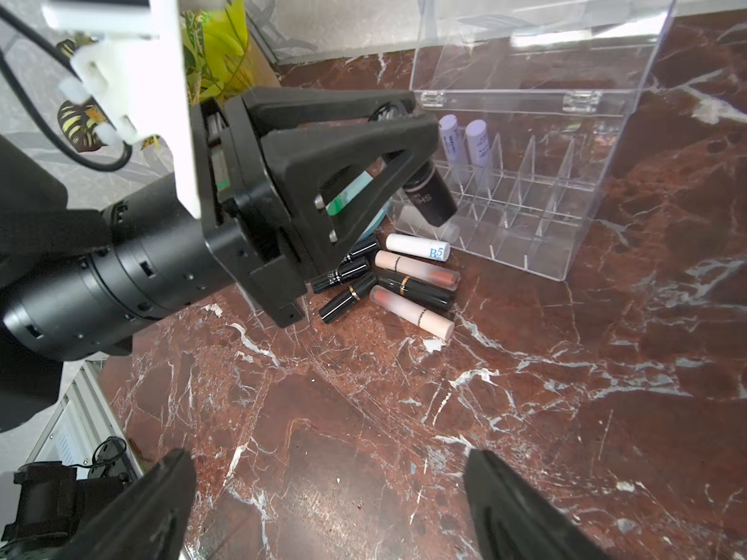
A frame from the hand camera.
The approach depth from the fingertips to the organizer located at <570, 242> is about 0.208 m.
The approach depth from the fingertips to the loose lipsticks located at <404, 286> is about 0.233 m.
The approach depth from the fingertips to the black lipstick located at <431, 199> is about 0.115 m.
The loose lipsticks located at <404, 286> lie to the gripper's right.
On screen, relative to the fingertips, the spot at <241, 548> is lower.
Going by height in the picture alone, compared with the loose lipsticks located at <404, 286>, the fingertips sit lower.
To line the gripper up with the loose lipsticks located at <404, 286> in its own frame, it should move 0.078 m right and 0.065 m down.
